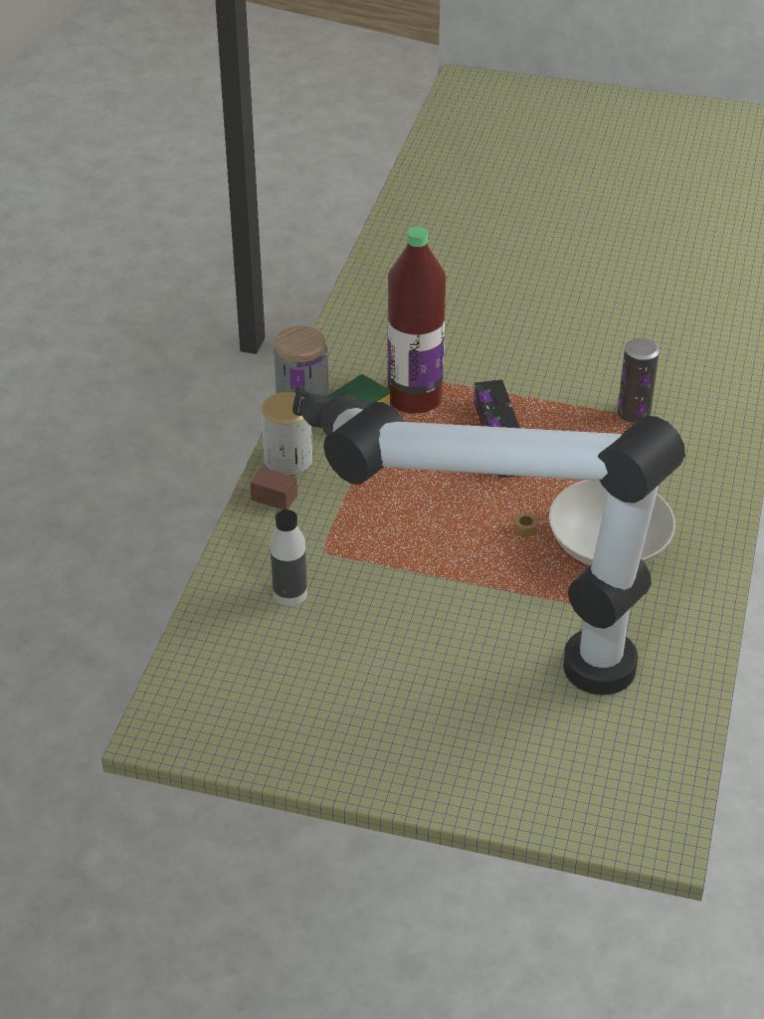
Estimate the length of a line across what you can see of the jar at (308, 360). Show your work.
Actual size ≈ 8.1 cm
Edges: (275, 362), (327, 360)
Apparent size = √((327 - 275)² + (362 - 360)²) = 52 px
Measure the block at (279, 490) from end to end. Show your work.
Actual size ≈ 7.2 cm
Edges: (250, 481), (296, 495)
Apparent size = √((296 - 250)² + (495 - 481)²) = 48 px
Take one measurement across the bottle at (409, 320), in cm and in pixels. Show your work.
Actual size ≈ 8.5 cm
Edges: (388, 320), (444, 320)
Apparent size = 444 - 388 = 56 px
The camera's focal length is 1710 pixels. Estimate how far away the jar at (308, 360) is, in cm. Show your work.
Distance = focal length × actual size / apparent size = 1710 × 8.1 / 52 = 266.4 cm
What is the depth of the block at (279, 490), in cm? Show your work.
Distance = focal length × actual size / apparent size = 1710 × 7.2 / 48 = 256.5 cm
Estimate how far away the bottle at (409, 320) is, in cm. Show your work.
Distance = focal length × actual size / apparent size = 1710 × 8.5 / 56 = 259.6 cm
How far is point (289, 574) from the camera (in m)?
2.364
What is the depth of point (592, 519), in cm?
252.6
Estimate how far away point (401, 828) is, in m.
2.137
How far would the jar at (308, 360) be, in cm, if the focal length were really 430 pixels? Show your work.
Distance = focal length × actual size / apparent size = 430 × 8.1 / 52 = 67.0 cm
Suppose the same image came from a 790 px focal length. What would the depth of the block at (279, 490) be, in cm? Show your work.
Distance = focal length × actual size / apparent size = 790 × 7.2 / 48 = 118.5 cm
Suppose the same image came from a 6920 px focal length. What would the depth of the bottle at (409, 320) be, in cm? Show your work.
Distance = focal length × actual size / apparent size = 6920 × 8.5 / 56 = 1050.4 cm
